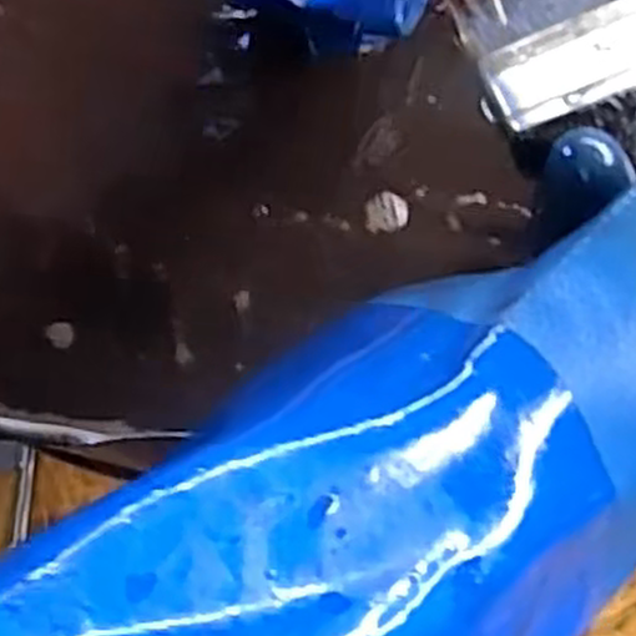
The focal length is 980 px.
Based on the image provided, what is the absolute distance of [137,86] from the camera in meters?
0.471

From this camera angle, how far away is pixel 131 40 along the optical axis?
46.9 cm

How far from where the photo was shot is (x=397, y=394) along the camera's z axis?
175mm

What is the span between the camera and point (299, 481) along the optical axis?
0.531ft

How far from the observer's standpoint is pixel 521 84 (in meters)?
0.263

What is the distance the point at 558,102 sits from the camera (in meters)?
0.252

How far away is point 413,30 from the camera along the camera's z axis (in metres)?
0.457

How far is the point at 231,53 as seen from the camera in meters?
0.468

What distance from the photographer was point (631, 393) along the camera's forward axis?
0.586 ft

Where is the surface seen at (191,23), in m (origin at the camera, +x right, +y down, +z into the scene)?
(-0.060, -0.142, 0.467)

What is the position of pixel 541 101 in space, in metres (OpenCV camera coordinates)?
(0.060, -0.058, 0.255)
